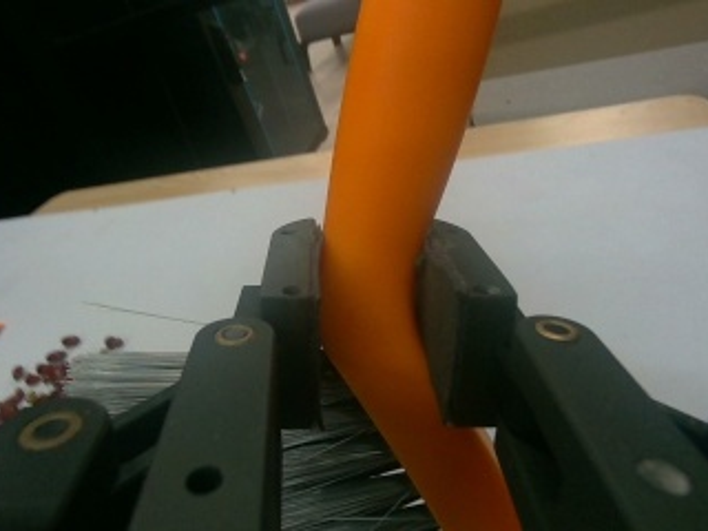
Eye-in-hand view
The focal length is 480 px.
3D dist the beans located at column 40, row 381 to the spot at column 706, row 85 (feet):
6.0
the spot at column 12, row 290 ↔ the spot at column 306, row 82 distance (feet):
5.9
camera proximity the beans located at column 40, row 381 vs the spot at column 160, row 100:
beans located at column 40, row 381
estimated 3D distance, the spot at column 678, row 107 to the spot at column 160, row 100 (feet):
4.5
